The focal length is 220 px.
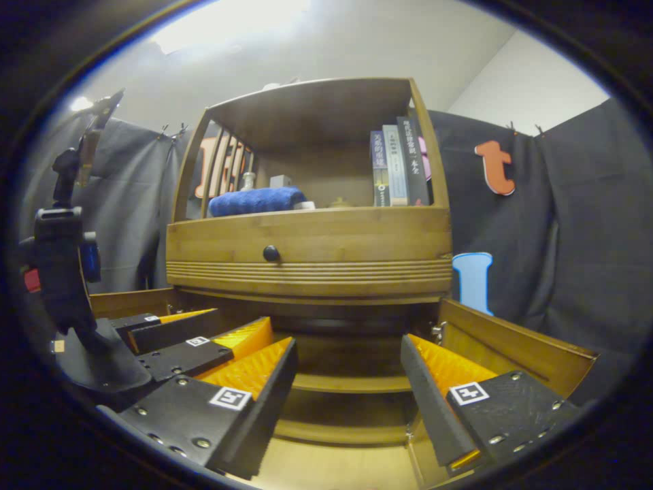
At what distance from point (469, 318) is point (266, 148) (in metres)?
0.835

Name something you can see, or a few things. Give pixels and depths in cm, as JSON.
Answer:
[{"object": "inner shelf", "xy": [351, 382], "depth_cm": 36.4}]

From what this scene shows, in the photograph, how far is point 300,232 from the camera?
320mm

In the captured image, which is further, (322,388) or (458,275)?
(458,275)

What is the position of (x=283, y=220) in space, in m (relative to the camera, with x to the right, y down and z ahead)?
(-0.065, -0.043, 0.326)

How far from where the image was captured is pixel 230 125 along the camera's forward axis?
0.547m

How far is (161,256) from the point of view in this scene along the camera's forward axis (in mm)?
719

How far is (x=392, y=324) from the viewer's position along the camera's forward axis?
608 mm

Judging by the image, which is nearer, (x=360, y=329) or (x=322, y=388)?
(x=322, y=388)

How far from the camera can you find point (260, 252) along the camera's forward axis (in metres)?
0.328

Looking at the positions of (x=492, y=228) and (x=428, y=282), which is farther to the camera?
(x=492, y=228)

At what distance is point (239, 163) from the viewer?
0.670m

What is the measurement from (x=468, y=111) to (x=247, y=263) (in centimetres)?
236.8

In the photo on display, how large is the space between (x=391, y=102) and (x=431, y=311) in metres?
0.586

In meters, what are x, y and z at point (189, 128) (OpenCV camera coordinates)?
(-0.638, -0.598, 0.707)

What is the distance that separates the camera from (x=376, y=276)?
29.4 centimetres

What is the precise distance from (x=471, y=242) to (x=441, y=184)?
43.9 centimetres

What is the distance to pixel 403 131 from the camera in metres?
0.423
